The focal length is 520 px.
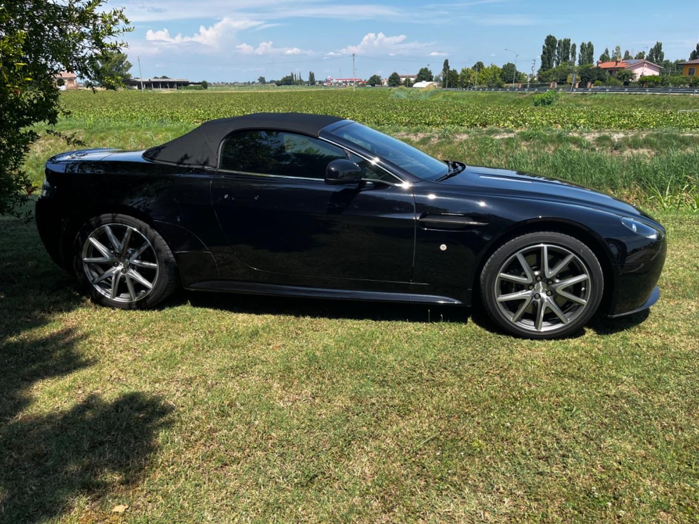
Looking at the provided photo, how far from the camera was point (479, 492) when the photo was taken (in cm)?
231

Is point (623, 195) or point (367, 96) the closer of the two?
point (623, 195)

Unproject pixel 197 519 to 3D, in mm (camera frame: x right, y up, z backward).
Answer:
(-629, -1071, -2178)

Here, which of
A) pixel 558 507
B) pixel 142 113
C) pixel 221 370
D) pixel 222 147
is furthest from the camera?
pixel 142 113

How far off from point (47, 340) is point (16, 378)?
1.73 feet

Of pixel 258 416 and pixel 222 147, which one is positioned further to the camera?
pixel 222 147

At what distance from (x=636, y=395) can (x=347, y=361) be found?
5.63ft

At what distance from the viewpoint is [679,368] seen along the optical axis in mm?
3307

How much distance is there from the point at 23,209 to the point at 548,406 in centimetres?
785

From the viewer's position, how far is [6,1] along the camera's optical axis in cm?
361

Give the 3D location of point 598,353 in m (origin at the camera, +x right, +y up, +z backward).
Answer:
(1.66, -0.61, -3.50)

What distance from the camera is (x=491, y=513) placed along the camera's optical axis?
7.23 feet

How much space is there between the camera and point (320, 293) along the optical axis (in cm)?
393

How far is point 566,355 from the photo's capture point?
3.51m

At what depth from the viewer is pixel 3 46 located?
3.22m

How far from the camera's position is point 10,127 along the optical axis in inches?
168

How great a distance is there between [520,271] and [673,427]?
1330mm

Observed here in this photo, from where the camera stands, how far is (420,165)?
4.18m

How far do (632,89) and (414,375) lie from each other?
60.8 m

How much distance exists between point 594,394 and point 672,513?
2.93ft

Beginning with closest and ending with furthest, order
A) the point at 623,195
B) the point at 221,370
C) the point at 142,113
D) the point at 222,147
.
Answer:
1. the point at 221,370
2. the point at 222,147
3. the point at 623,195
4. the point at 142,113

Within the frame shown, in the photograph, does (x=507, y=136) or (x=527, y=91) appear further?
(x=527, y=91)

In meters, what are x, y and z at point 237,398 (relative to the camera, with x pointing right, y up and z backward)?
(-0.64, -0.78, -3.01)
